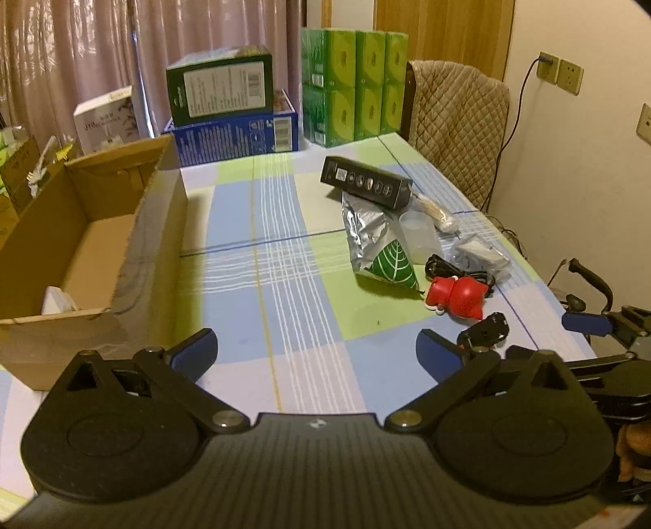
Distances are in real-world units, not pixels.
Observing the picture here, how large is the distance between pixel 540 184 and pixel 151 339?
105.5cm

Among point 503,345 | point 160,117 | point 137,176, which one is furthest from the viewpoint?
point 160,117

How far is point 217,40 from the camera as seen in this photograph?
1166 mm

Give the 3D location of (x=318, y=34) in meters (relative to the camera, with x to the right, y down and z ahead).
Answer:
(0.000, -0.431, 0.473)

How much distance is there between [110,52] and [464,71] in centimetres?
157.7

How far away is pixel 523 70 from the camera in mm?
672

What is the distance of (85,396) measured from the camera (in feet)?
0.177

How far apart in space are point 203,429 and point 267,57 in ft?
1.908

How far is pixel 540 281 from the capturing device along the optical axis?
0.361 m

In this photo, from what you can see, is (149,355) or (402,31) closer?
(149,355)

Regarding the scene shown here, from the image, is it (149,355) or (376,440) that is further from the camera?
(149,355)

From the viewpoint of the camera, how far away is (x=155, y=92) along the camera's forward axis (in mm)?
1225

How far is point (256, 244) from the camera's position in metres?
0.414

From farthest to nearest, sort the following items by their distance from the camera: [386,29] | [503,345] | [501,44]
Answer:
[501,44]
[386,29]
[503,345]

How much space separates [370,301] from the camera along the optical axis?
0.345 m

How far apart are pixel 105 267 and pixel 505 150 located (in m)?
1.165

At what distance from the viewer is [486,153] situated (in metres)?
0.870

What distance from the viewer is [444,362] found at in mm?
103

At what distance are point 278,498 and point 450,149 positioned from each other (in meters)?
0.981

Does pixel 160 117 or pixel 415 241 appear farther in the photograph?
pixel 160 117

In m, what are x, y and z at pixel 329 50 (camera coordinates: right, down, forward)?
(0.022, -0.404, 0.492)

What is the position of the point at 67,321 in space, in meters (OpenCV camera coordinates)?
(-0.179, 0.046, 0.158)

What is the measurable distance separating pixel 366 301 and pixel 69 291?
41.9cm
